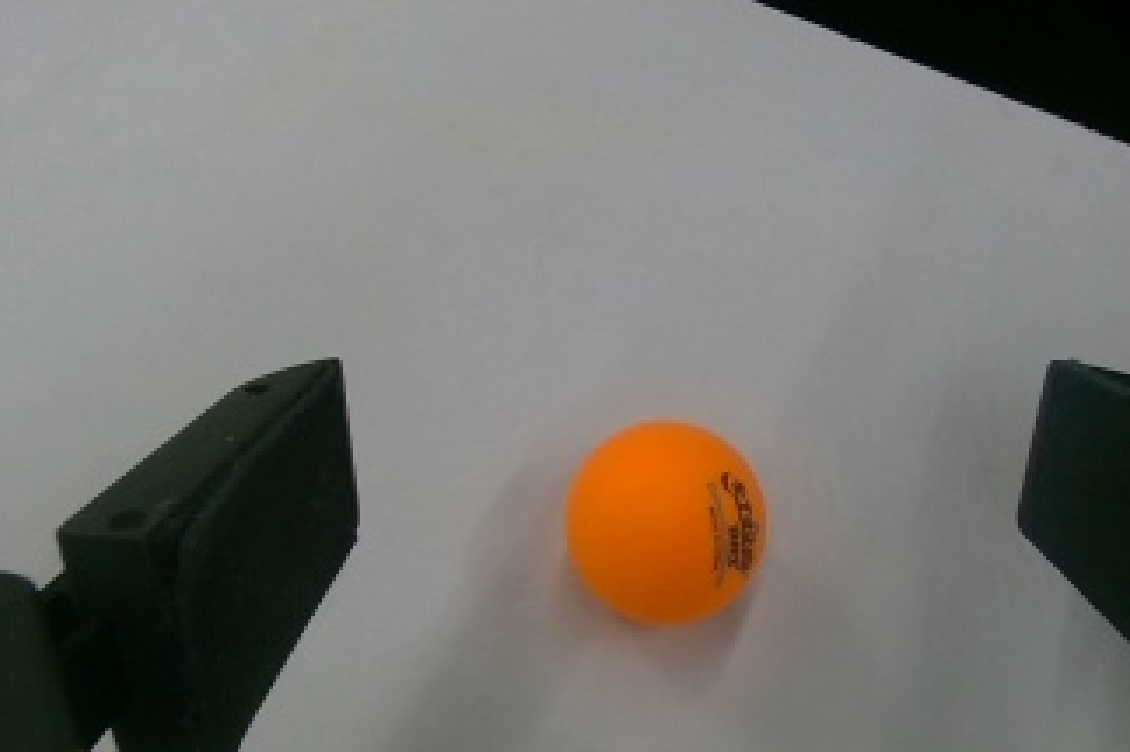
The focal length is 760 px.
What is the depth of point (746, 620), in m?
0.164
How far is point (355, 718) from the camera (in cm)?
14.3
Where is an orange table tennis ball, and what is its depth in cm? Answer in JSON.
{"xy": [666, 522], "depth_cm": 13.6}
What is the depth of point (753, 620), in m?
0.164
